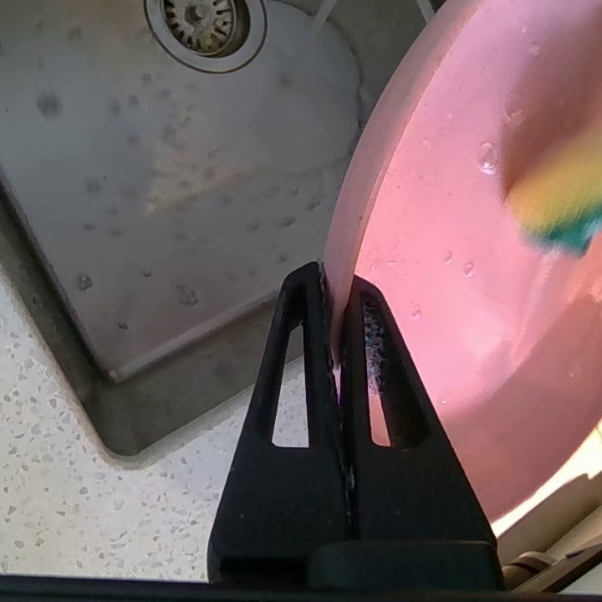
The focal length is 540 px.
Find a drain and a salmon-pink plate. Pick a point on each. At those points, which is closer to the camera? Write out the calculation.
Drain: pixel (206, 30), depth ~ 51.8 cm
Salmon-pink plate: pixel (526, 318), depth ~ 20.0 cm
Compare the depths: 20.0 < 51.8
Answer: salmon-pink plate
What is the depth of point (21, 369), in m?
0.250
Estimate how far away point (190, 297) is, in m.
0.489
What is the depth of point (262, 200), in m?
0.524
